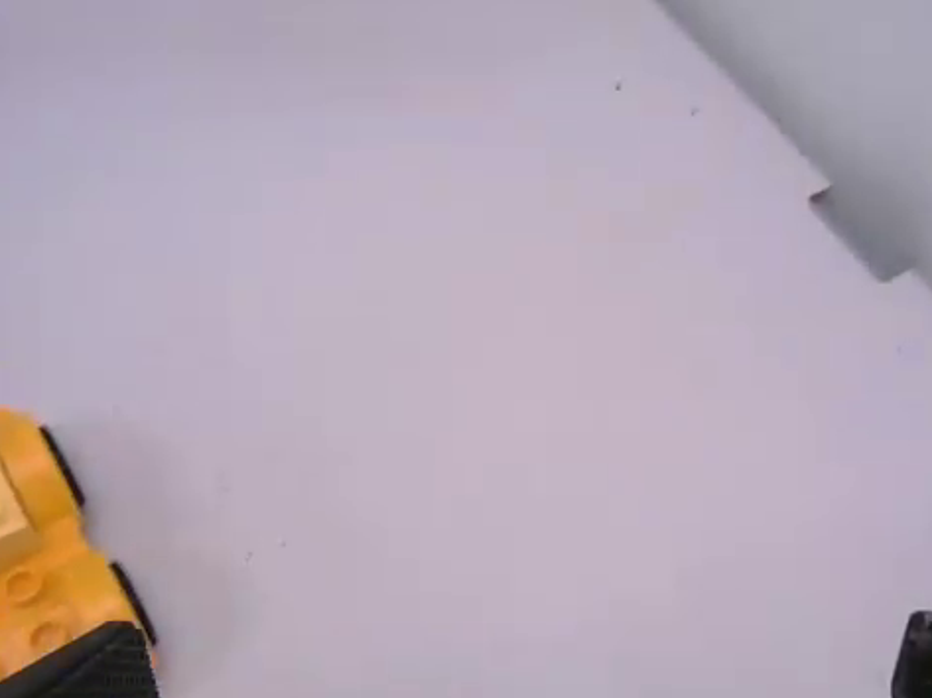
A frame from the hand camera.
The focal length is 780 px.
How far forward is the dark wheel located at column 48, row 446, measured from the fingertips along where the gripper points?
116 millimeters
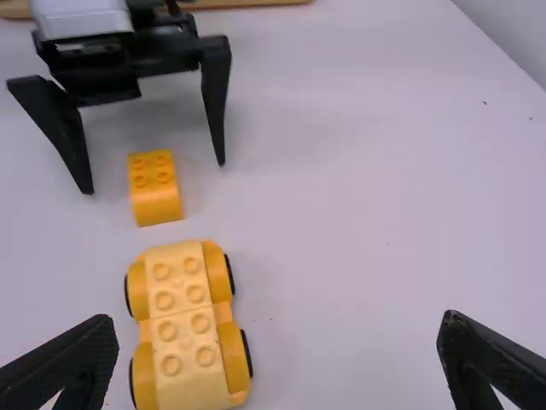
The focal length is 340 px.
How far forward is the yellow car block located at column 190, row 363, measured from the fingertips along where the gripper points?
41 millimeters
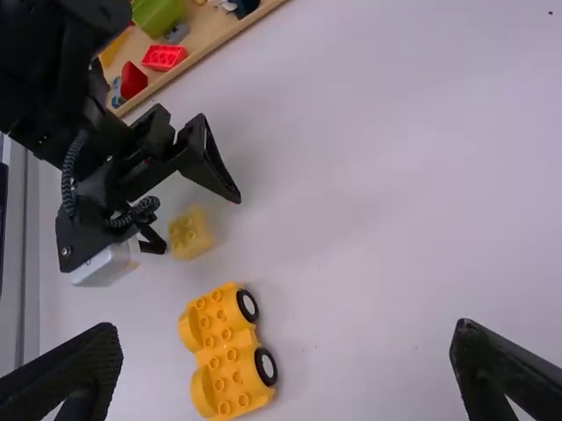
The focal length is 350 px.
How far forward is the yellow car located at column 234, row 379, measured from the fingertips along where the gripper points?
103 millimeters
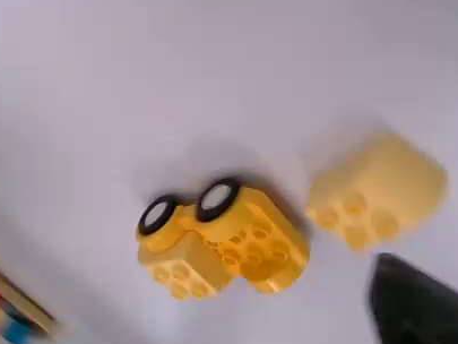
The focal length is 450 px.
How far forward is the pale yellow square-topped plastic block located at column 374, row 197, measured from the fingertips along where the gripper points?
79 millimeters
